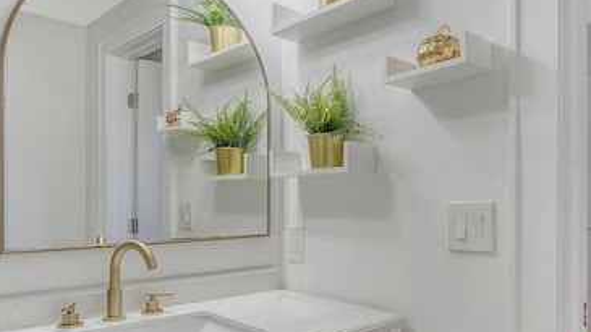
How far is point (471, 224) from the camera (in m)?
1.23
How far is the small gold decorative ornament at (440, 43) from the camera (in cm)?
119.0
